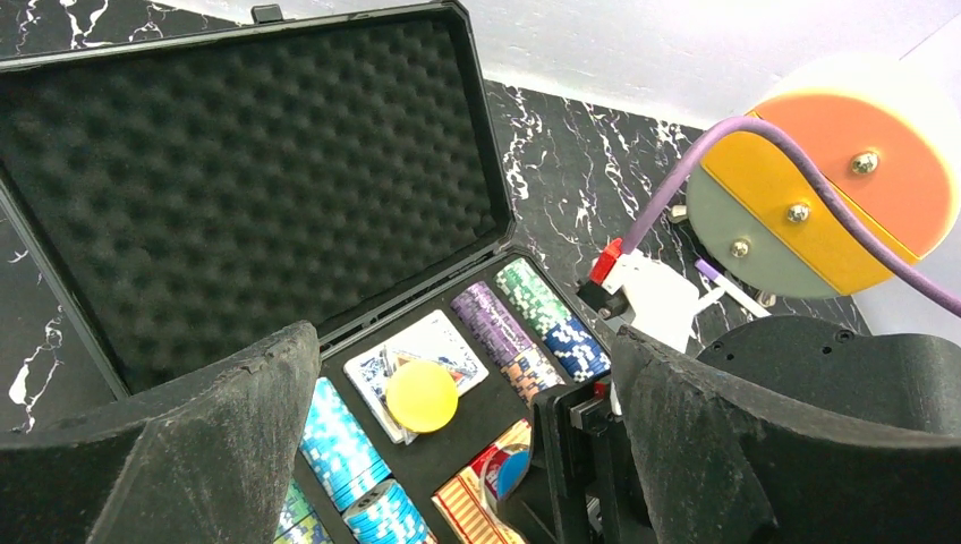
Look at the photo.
so is the blue-backed card deck at (432, 340) left of the tool tip or what
(Y/N)
Y

Along the gripper's forward direction, how far do the fingertips have left to the blue-backed card deck at (432, 340)?
4.8 inches

What's the along-axis gap between the gripper tips and the yellow round button at (422, 388)?
3.0 inches

